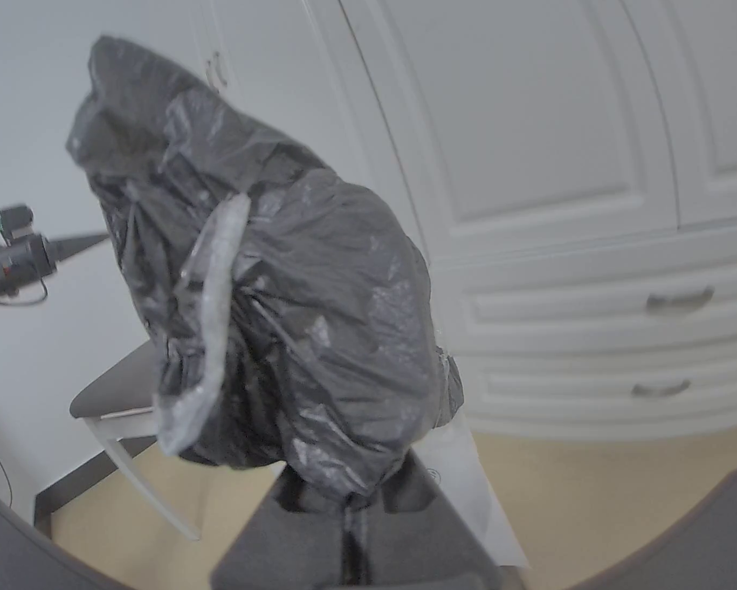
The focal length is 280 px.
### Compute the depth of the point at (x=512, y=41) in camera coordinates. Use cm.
26.4 cm

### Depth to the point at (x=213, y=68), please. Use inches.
21.2 in

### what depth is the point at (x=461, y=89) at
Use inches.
13.1 in

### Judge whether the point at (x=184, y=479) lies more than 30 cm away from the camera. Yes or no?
yes

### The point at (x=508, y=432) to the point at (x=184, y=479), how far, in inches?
36.1 in

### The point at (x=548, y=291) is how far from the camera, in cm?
39.6 cm

